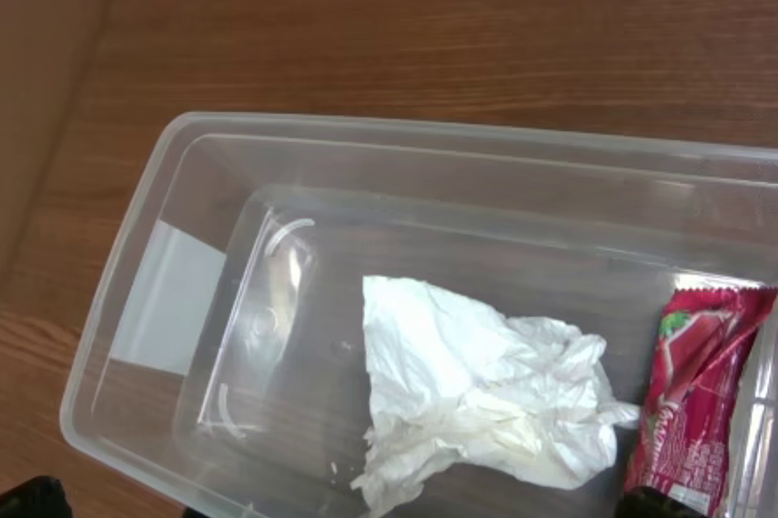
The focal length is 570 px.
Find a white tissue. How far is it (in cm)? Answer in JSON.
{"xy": [493, 399], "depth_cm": 27.1}
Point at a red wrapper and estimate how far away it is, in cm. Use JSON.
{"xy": [712, 321], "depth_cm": 25.4}
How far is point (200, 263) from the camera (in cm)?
34.9
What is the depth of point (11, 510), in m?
0.079
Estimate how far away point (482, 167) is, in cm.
25.4
